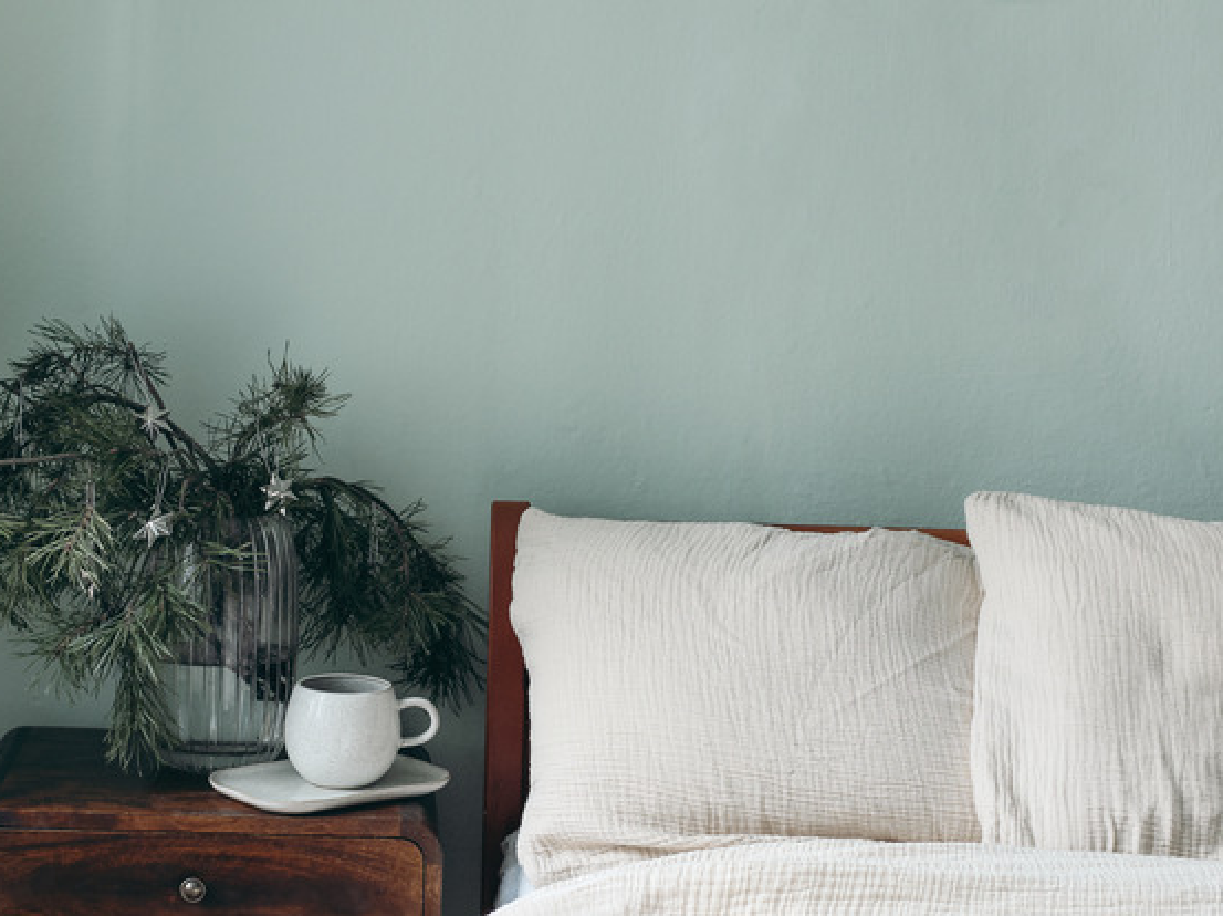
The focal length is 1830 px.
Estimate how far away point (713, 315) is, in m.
1.741
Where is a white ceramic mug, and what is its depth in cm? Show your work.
Location: (348, 729)
Edge pixels: (284, 735), (438, 717)
Span in the image = √((438 - 284)² + (735 - 717)²) = 155 px
True span ≈ 12.8 cm
Depth = focal length × true span / span in the image = 1830 × 12.8 / 155 = 151.1 cm
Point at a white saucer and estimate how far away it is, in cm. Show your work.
Location: (319, 799)
Edge pixels: (213, 788), (450, 779)
Span in the image = √((450 - 213)² + (788 - 779)²) = 237 px
True span ≈ 19.5 cm
Depth = focal length × true span / span in the image = 1830 × 19.5 / 237 = 150.6 cm
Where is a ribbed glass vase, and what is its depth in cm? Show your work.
Location: (237, 658)
Edge pixels: (206, 771), (275, 516)
Span in the image = √((275 - 206)² + (771 - 516)²) = 264 px
True span ≈ 22.3 cm
Depth = focal length × true span / span in the image = 1830 × 22.3 / 264 = 154.6 cm
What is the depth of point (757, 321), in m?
1.745
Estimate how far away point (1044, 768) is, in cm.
145.2
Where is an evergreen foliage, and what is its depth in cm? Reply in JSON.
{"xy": [120, 523], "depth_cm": 151.5}
